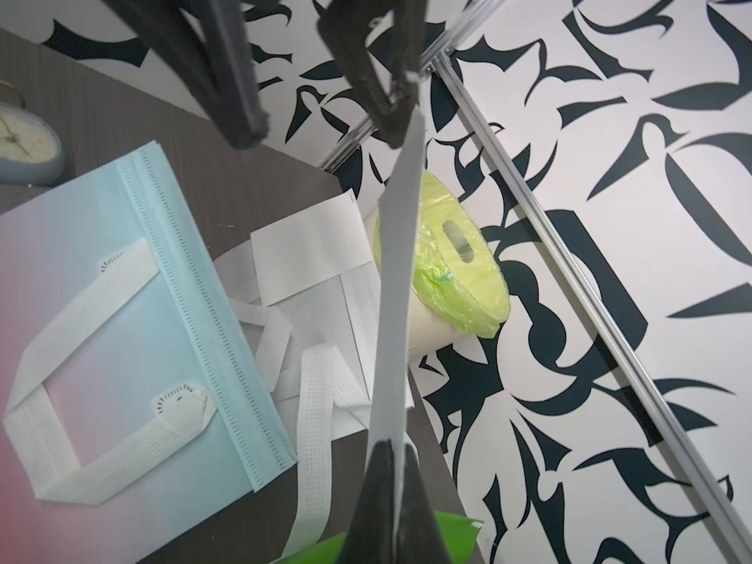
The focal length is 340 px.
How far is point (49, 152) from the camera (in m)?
0.36
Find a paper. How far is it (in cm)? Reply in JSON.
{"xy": [314, 245], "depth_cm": 35.9}
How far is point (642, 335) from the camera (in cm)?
57.5
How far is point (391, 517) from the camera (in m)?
0.07
